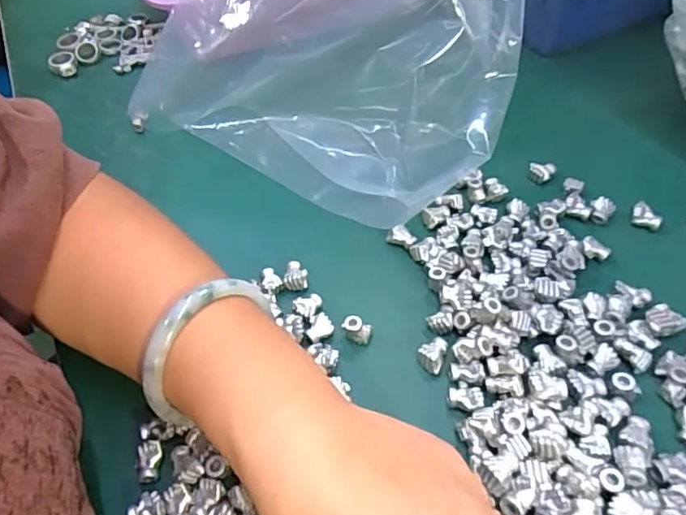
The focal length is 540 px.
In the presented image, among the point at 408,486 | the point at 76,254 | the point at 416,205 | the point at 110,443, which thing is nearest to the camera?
the point at 408,486

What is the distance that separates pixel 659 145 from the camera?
41.9 cm

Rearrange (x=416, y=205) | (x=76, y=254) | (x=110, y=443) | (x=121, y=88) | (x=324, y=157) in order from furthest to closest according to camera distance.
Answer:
(x=121, y=88) → (x=324, y=157) → (x=416, y=205) → (x=110, y=443) → (x=76, y=254)

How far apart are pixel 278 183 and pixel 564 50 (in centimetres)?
30.2

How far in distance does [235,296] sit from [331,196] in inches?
6.50

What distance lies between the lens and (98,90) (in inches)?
18.43

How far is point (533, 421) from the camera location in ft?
0.925

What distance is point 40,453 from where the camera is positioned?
0.612 ft

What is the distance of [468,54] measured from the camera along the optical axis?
395mm

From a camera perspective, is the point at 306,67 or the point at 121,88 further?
the point at 121,88

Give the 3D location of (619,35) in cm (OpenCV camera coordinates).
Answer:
(24.9, -20.3, 49.6)

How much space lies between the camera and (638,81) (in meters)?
0.461

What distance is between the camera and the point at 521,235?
0.356 metres

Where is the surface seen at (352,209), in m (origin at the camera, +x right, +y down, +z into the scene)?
(0.006, -0.035, 0.376)

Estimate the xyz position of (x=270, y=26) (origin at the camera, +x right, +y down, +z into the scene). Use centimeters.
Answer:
(-6.6, -20.9, 46.2)

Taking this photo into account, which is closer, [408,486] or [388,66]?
[408,486]

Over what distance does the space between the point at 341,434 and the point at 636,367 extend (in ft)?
0.604

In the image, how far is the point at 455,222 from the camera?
1.189 ft

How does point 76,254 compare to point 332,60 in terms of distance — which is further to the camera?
point 332,60

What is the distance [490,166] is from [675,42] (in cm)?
18.6

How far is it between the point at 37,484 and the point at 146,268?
9.3cm

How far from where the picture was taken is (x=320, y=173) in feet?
1.286

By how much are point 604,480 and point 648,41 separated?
40.0cm
